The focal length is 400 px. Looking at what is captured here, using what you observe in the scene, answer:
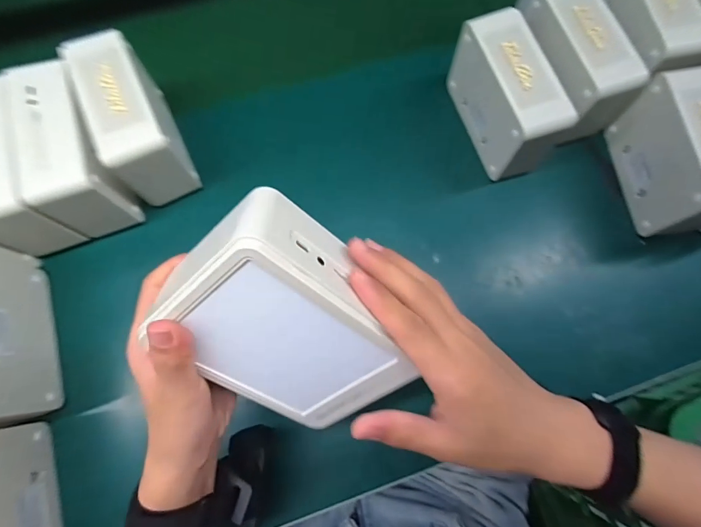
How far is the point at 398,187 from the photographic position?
20.83 inches

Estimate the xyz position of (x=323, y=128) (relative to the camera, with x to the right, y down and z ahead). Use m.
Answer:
(-0.035, -0.188, 0.546)

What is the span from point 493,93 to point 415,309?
26.0cm

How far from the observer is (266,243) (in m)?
0.187

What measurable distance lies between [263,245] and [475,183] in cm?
35.0

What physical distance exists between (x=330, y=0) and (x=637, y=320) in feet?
2.085

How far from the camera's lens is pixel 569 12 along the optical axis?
0.368 metres

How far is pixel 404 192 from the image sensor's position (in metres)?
0.525

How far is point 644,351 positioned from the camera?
38.8 cm

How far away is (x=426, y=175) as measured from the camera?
507 millimetres

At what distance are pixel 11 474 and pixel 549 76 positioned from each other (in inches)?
22.43

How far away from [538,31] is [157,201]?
1.422ft

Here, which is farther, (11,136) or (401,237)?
(401,237)

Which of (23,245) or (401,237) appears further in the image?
(401,237)

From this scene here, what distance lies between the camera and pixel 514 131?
0.357 meters

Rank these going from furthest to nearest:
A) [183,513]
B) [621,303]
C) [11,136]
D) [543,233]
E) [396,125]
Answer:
[396,125] > [543,233] > [621,303] > [11,136] > [183,513]

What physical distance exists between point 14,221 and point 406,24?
59.7 centimetres

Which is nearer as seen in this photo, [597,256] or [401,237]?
[597,256]

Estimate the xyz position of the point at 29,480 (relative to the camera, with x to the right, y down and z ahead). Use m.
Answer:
(-0.266, 0.179, 0.354)

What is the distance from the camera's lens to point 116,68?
360 mm

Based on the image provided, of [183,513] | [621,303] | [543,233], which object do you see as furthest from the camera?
[543,233]

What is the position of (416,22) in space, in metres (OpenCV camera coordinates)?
(0.111, -0.395, 0.631)

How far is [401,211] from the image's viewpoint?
1.737 feet
